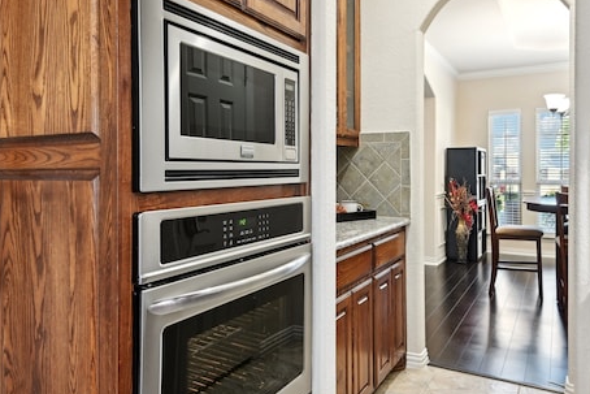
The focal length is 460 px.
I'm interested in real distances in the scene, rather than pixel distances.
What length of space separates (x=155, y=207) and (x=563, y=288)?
13.1 ft

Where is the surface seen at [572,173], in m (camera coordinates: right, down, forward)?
(0.92, -0.08, 1.50)

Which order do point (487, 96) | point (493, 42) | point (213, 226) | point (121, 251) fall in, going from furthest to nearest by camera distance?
point (487, 96) > point (493, 42) > point (213, 226) > point (121, 251)

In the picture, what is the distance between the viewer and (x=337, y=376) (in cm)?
208

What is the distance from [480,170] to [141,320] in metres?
6.24

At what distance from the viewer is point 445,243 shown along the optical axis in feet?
21.1

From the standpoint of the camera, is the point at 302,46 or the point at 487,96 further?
the point at 487,96

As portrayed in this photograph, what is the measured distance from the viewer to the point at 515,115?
6.91m

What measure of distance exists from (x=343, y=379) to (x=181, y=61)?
64.9 inches

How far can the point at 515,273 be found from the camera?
5591mm

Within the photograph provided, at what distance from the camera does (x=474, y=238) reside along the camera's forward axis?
20.3 ft

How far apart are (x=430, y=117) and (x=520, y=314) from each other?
300 centimetres

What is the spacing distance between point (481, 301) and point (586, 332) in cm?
318

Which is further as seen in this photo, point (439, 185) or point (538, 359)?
point (439, 185)

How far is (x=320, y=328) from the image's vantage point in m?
1.69

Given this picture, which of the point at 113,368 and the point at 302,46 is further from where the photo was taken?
the point at 302,46

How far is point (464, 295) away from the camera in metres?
4.58

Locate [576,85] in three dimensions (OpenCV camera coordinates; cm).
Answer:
(89, -35, 142)

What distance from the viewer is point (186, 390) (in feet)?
3.64

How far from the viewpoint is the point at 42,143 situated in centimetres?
102

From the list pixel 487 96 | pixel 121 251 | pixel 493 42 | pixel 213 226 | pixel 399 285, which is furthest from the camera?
pixel 487 96

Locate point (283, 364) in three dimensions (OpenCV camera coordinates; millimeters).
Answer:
(-34, 530, 1507)

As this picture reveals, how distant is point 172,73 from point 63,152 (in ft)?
0.93
